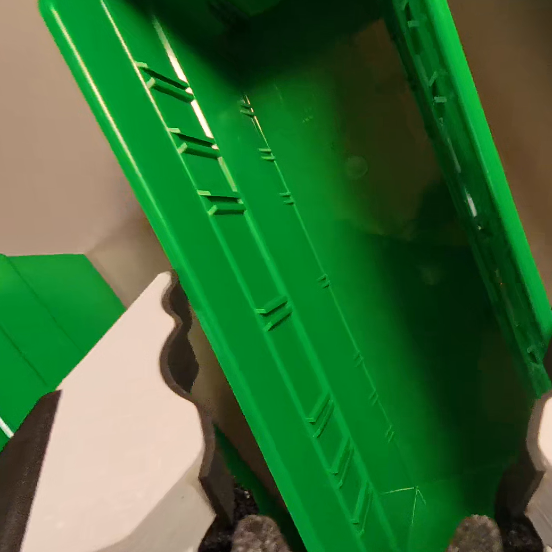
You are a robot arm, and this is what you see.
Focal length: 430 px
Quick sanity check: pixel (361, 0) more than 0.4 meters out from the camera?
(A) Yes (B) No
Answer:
B
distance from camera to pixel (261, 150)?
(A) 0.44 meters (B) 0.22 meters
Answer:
B
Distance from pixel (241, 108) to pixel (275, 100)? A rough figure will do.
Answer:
0.02 meters
